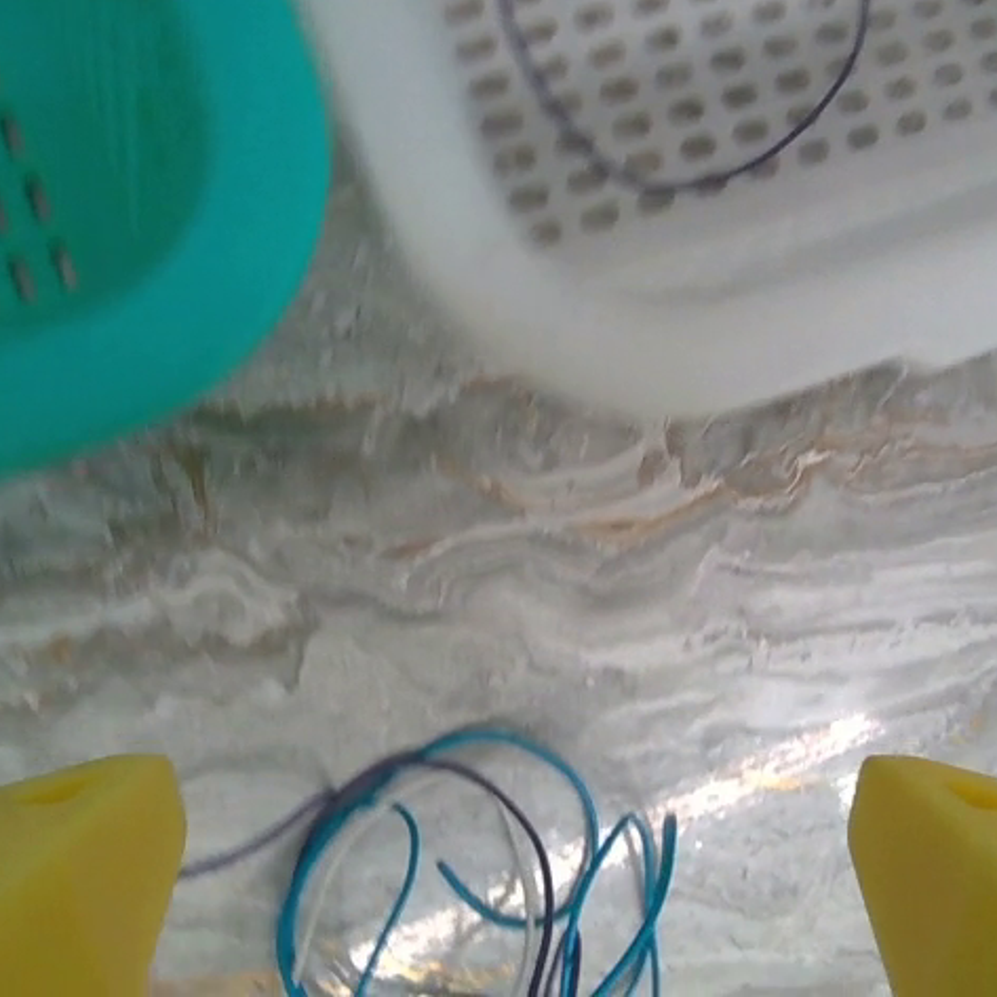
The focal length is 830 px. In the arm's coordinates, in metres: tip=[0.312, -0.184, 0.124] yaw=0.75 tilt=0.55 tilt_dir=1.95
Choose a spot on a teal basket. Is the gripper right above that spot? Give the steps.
Teal basket: pixel (74, 176)
Where the gripper would land: (419, 665)
Error right in the image: about -0.076 m
Error up in the image: about 0.109 m
Image right, in the arm's axes = (cos(yaw), sin(yaw)) = (cos(0.75), sin(0.75)) = (0.732, 0.682)
Image up, in the arm's axes = (-sin(yaw), cos(yaw)) = (-0.682, 0.732)
Move = error right * image right + error up * image up = -0.076 * (0.732, 0.682) + 0.109 * (-0.682, 0.732) = (-0.130, 0.028) m
Target = tip + move = (0.312, -0.184) + (-0.130, 0.028) = (0.182, -0.156) m
Distance to move = sqrt((-0.130)^2 + 0.028^2) = 0.133 m
Lined up (within 0.02 m)? 0.133 >= 0.02, so no
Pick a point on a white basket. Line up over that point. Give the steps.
White basket: pixel (673, 317)
Where the gripper would land: (419, 665)
Error right in the image: about 0.021 m
Error up in the image: about 0.057 m
Image right, in the arm's axes = (cos(yaw), sin(yaw)) = (cos(0.75), sin(0.75)) = (0.732, 0.682)
Image up, in the arm's axes = (-sin(yaw), cos(yaw)) = (-0.682, 0.732)
Move = error right * image right + error up * image up = 0.021 * (0.732, 0.682) + 0.057 * (-0.682, 0.732) = (-0.024, 0.056) m
Target = tip + move = (0.312, -0.184) + (-0.024, 0.056) = (0.288, -0.128) m
Distance to move = sqrt((-0.024)^2 + 0.056^2) = 0.061 m
Already lined up (within 0.02 m)? 0.061 >= 0.02, so no
